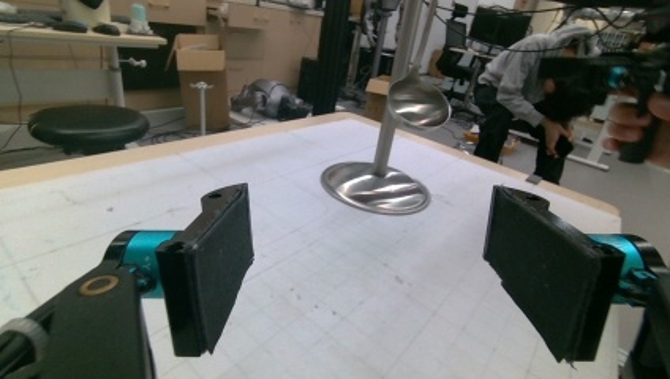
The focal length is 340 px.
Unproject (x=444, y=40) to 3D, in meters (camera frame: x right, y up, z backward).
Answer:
(1.268, 1.726, -3.949)

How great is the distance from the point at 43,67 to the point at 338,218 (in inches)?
82.59

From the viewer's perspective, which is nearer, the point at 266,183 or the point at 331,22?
the point at 266,183

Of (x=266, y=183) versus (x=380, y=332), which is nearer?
(x=380, y=332)

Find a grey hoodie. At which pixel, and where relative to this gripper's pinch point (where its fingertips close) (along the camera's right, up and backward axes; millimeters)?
(522, 71), offset (946, 608, -1627)

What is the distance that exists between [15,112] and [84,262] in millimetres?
1875

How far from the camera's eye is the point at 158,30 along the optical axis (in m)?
2.374

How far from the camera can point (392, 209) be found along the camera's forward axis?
408 mm

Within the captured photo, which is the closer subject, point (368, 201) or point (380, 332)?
point (380, 332)

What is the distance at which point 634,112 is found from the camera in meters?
0.332

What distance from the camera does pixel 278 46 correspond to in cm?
314.8

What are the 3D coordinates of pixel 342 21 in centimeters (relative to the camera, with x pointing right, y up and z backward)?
(3.2, 76.2, -154.9)

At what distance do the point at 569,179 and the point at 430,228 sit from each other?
277.6 centimetres

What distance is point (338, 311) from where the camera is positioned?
0.260 metres

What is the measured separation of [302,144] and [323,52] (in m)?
1.195

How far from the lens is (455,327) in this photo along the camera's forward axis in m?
0.263

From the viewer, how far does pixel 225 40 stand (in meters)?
2.719

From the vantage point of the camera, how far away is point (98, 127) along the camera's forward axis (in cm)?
101.9
